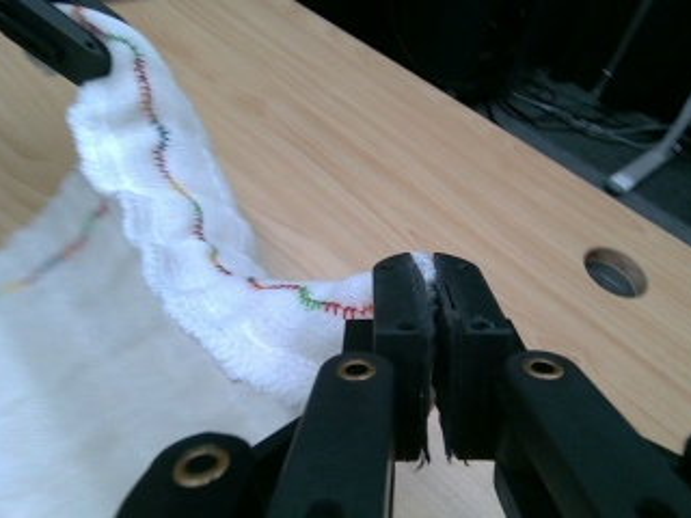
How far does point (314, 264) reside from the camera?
308mm

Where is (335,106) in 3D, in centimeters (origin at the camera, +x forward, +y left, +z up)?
(43.6, 0.8, 14.1)

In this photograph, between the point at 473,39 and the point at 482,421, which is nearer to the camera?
the point at 482,421

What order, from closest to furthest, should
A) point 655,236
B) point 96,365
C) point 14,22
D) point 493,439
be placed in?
point 493,439, point 14,22, point 96,365, point 655,236

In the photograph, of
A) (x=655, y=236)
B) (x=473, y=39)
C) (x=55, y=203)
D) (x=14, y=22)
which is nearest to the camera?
(x=14, y=22)

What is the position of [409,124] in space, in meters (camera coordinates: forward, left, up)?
(0.433, -0.060, 0.126)

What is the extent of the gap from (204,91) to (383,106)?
0.16 metres

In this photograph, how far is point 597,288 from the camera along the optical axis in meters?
0.32

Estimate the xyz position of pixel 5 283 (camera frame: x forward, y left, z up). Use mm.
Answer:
(273, 186, -14)

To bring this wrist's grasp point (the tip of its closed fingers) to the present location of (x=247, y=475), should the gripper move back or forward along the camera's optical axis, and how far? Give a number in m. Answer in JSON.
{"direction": "back", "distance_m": 0.057}

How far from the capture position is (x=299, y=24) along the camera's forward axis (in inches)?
21.31

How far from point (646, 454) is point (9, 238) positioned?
1.112 feet

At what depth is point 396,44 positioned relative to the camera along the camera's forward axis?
57.07 inches

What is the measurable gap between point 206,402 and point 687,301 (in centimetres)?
33.6

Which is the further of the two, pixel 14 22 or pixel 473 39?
pixel 473 39

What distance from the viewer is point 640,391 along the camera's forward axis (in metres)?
0.27

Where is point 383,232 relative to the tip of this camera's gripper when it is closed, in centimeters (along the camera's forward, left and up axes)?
(22.5, -1.0, 2.6)

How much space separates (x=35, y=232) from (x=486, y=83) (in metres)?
1.65

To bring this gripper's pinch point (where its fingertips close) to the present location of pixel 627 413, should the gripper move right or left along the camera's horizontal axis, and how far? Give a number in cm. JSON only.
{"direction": "right", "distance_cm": 14.7}

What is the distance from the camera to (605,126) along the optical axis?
6.038 ft

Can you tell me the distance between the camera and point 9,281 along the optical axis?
0.899ft

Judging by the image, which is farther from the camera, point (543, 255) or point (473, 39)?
point (473, 39)

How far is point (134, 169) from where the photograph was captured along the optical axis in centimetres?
19.2

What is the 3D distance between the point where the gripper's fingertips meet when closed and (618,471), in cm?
6.7

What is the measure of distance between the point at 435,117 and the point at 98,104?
320 millimetres

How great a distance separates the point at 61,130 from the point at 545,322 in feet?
1.23

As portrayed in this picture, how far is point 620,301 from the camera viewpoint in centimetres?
31.8
